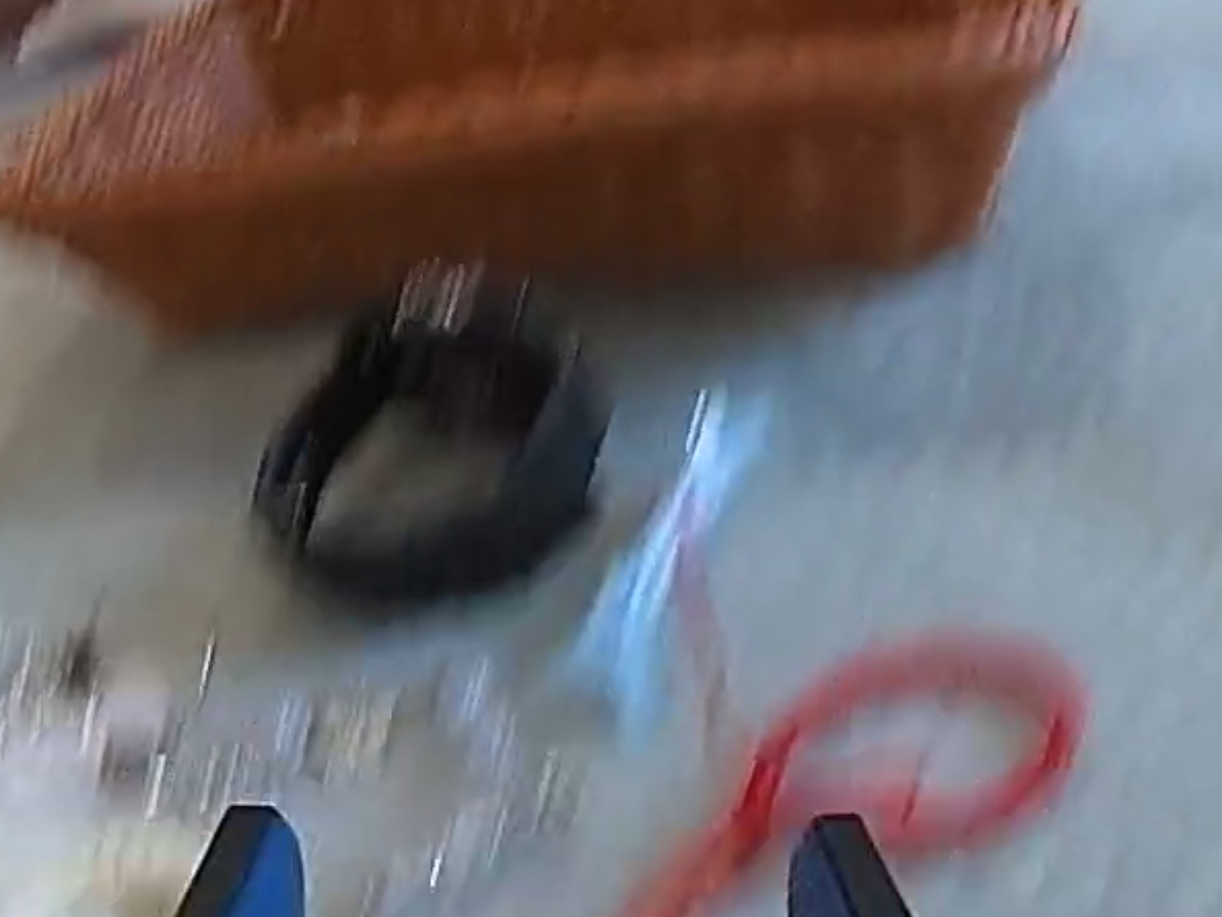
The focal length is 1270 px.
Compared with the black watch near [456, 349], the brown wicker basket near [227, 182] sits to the left in the photo.
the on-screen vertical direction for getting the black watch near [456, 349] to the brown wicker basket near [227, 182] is up
